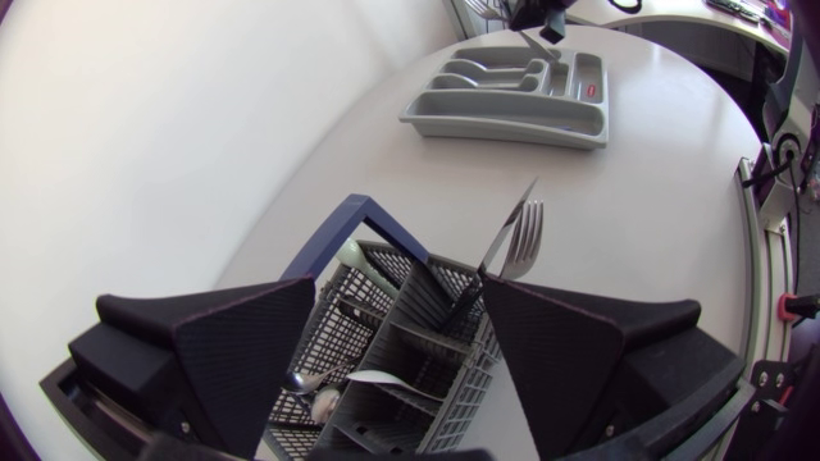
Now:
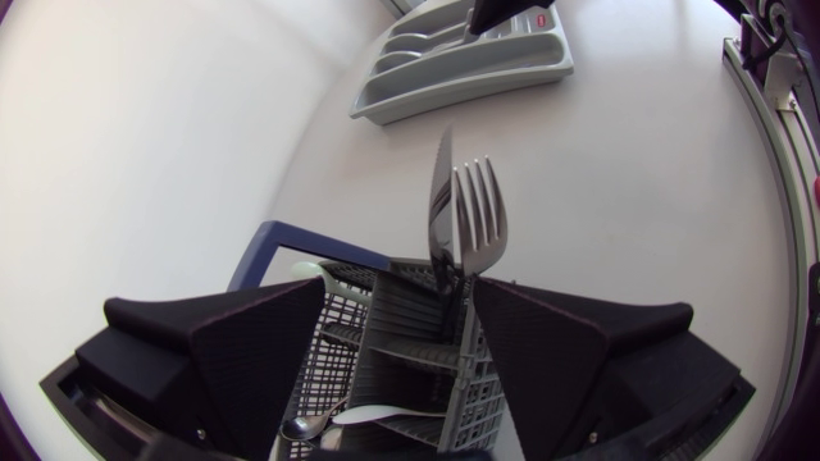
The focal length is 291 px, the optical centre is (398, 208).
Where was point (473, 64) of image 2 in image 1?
[522, 110]
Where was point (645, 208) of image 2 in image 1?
[630, 274]
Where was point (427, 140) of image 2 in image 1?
[462, 163]
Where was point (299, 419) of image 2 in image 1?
[297, 374]
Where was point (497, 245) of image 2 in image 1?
[527, 264]
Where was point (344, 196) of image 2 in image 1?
[371, 188]
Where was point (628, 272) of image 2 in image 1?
hidden
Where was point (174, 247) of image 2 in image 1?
[190, 184]
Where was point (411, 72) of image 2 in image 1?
[465, 98]
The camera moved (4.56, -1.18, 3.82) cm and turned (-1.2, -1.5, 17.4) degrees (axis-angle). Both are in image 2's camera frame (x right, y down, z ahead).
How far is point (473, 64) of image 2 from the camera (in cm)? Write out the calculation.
Match in image 1: (522, 110)
Lens distortion: too large to triangulate
Depth ≈ 39.4 cm
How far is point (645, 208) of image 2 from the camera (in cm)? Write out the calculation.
Match in image 1: (630, 274)
Lens distortion: too large to triangulate
Depth ≈ 19.1 cm
